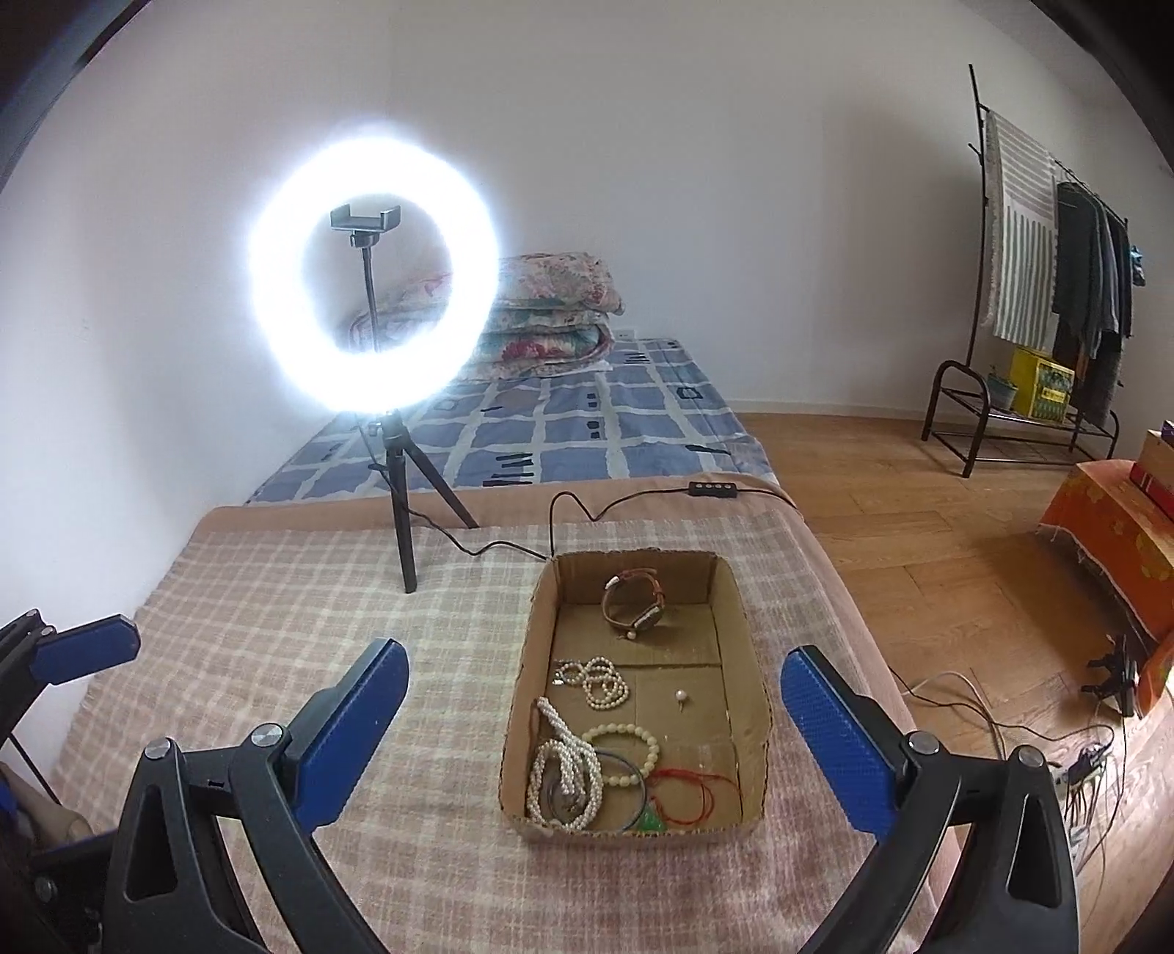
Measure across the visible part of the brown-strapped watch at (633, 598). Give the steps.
Actual size ~ 6.0 cm
Endpoints: (617, 574), (651, 626)
Size in pixels = sqrt((651 - 617)**2 + (626 - 574)**2) = 62 px
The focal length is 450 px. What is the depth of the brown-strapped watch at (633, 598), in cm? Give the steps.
Depth = focal length * actual size / size in pixels = 450 * 6.0 / 62 = 43.5 cm
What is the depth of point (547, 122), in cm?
112.8
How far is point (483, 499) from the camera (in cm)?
63.5
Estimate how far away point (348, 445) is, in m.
0.895
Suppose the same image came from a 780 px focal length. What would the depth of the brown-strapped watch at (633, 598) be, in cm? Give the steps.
Depth = focal length * actual size / size in pixels = 780 * 6.0 / 62 = 75.5 cm
